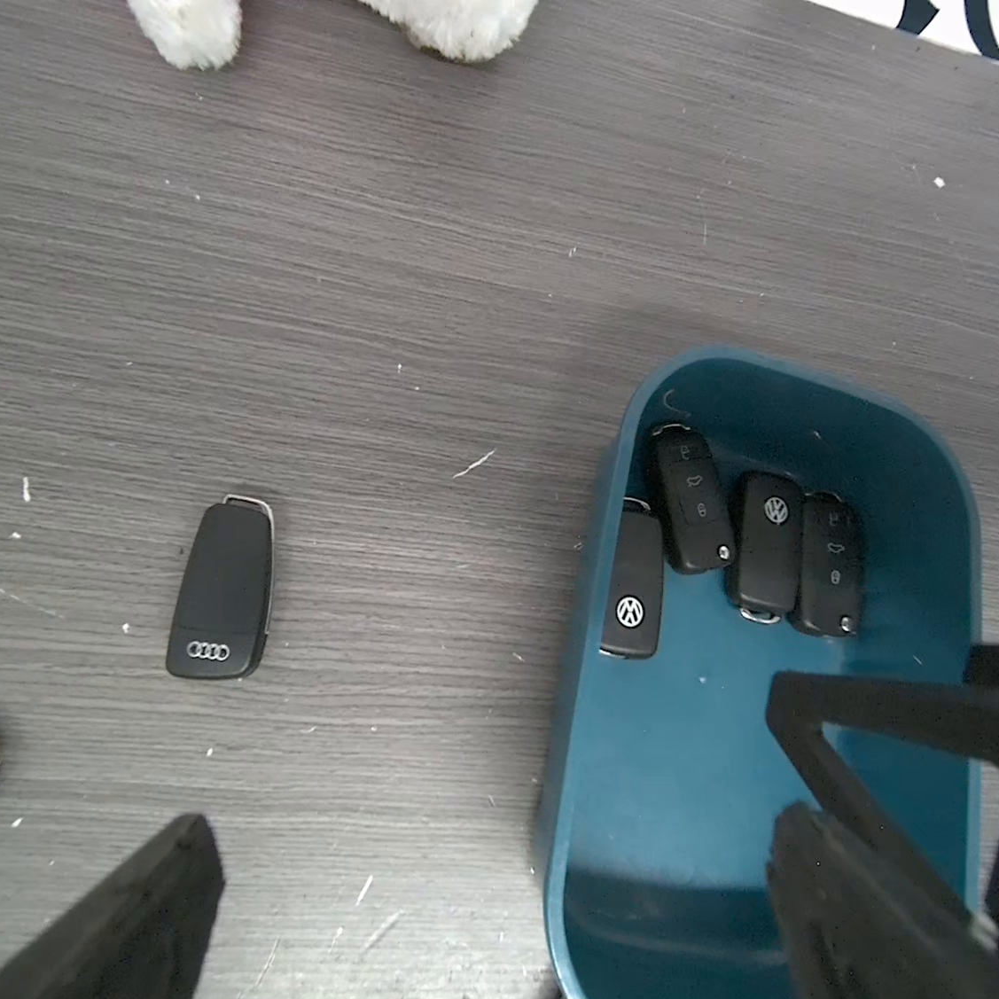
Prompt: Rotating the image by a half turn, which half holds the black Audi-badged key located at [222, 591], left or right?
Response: right

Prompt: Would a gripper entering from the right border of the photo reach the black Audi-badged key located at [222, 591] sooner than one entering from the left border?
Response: no

